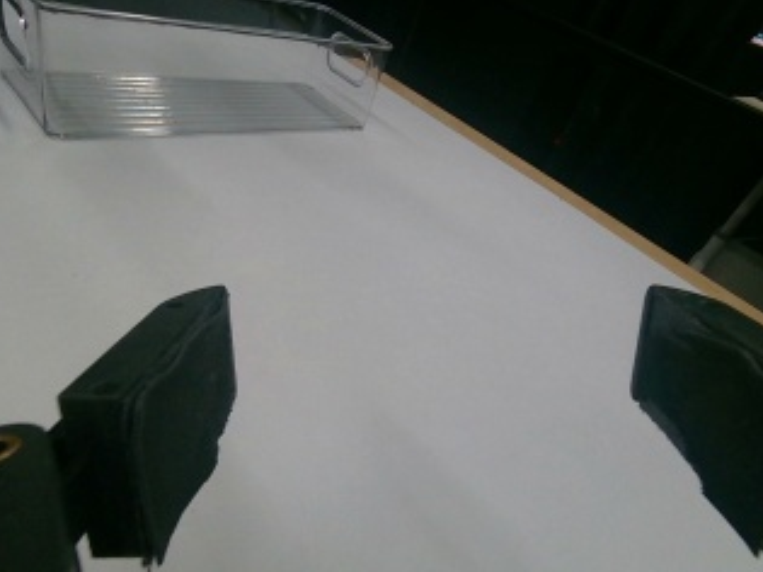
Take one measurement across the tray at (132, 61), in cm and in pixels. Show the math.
Physical span: about 26.7 cm
Edges: (3, 64), (383, 64)
Span in pixels = 383 - 3 = 380 px
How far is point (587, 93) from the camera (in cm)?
143.4
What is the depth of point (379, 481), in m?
0.192
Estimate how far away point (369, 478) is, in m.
0.191
